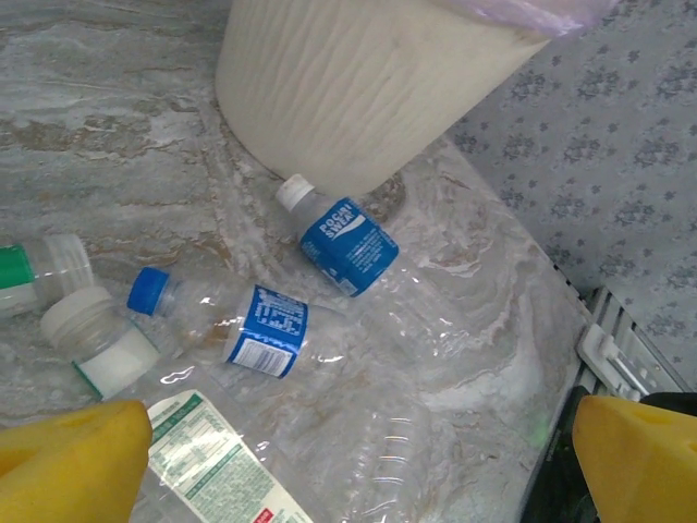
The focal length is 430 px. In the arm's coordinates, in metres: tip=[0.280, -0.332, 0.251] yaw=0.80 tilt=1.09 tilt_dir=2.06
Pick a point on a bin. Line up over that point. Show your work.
Bin: at (359, 88)
Spot straight below the gripper: (190, 482)
Error right in the picture ≈ 0.048 m
Error up in the picture ≈ 0.248 m
Picture right, in the arm's axes = (cos(yaw), sin(yaw)) = (cos(0.80), sin(0.80)) = (0.697, 0.717)
Picture up, in the arm's axes = (-sin(yaw), cos(yaw)) = (-0.717, 0.697)
Move = error right × picture right + error up × picture up = 0.048 × (0.697, 0.717) + 0.248 × (-0.717, 0.697) = (-0.144, 0.207) m
New position = tip + move = (0.280, -0.332) + (-0.144, 0.207) = (0.136, -0.125) m
Length of the move = √((-0.144)² + 0.207²) = 0.252 m
Lined up before the move (within 0.02 m)? 0.252 ≥ 0.02, so no
